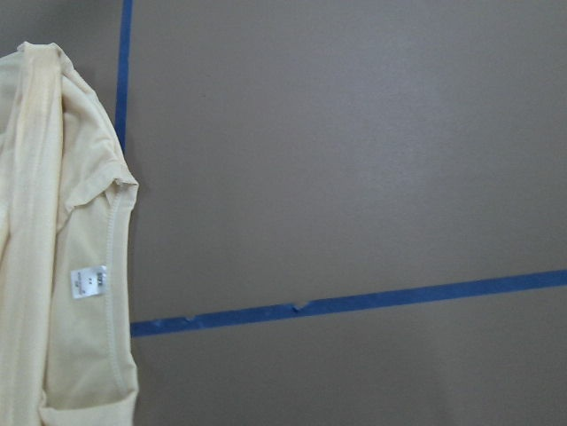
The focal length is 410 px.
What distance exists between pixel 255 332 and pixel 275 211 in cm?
8.7

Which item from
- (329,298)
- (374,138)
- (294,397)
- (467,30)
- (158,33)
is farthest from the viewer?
(158,33)

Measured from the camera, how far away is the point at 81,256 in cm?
29.9

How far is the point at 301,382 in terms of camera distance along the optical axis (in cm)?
25.9

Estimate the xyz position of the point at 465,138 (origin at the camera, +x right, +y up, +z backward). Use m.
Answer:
(0.136, 0.055, -0.309)

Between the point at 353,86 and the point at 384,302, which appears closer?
the point at 384,302

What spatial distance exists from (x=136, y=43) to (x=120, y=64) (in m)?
0.03

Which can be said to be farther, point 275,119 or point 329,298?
point 275,119

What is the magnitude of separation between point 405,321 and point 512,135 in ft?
0.53

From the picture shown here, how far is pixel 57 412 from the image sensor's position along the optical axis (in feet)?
0.87

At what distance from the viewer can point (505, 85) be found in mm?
321

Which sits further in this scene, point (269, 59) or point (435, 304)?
point (269, 59)

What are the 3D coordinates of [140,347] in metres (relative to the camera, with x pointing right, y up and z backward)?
(-0.098, -0.092, -0.279)

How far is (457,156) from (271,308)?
6.91 inches

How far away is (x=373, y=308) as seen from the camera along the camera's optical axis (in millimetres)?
272

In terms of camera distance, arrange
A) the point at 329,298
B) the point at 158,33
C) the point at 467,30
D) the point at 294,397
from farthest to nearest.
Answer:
the point at 158,33, the point at 467,30, the point at 329,298, the point at 294,397

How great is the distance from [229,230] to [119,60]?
20.4cm

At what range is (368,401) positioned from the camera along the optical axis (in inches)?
9.94

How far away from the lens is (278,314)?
0.28 metres

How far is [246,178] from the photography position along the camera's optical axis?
317mm

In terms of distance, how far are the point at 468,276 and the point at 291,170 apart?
0.14 m

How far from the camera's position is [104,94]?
0.37m

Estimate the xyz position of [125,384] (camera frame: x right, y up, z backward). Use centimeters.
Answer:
(-10.1, -10.9, -25.8)
